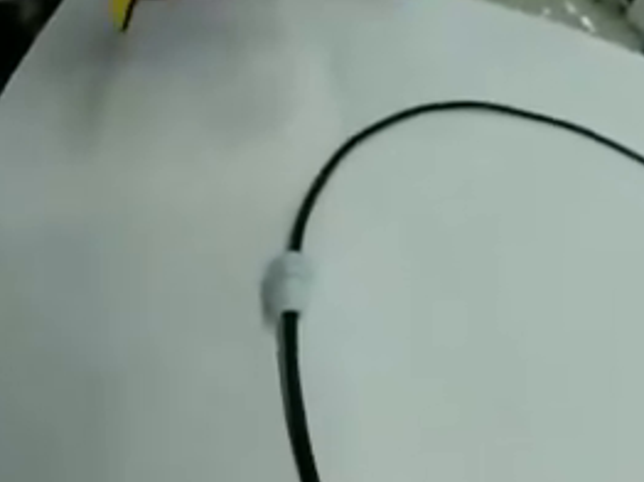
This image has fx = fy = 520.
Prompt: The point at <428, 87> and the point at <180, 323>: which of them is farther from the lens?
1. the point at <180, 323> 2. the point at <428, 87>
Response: 2

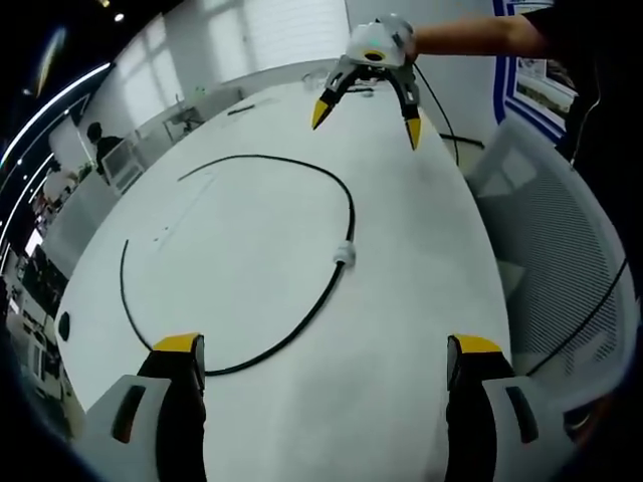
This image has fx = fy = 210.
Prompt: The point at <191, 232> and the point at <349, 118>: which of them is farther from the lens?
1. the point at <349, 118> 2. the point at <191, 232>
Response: 1

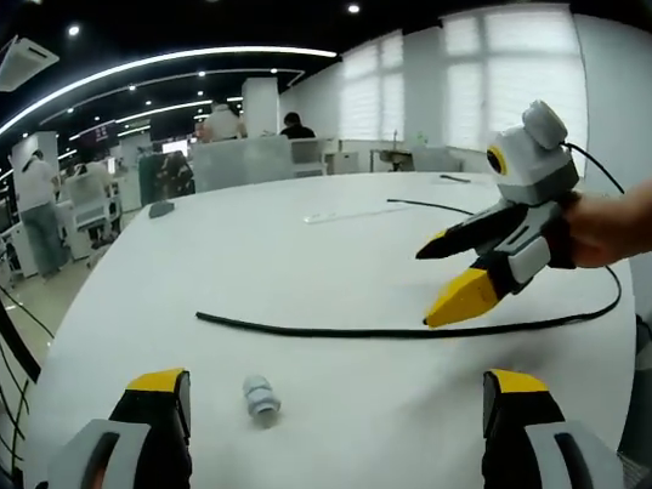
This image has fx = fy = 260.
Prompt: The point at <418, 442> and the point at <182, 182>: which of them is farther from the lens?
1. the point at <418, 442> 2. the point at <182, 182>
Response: 2

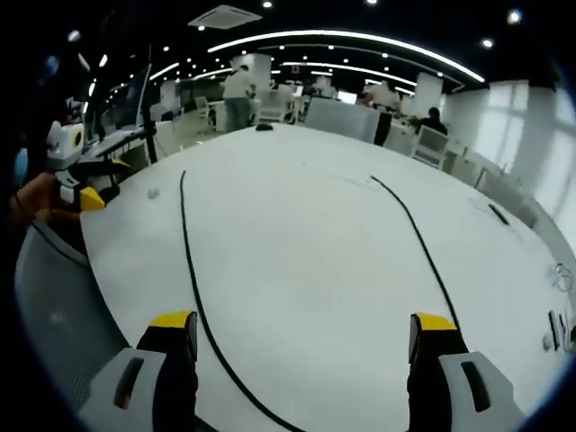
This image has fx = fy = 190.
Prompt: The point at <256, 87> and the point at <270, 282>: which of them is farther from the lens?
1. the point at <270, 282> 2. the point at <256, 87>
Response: 2

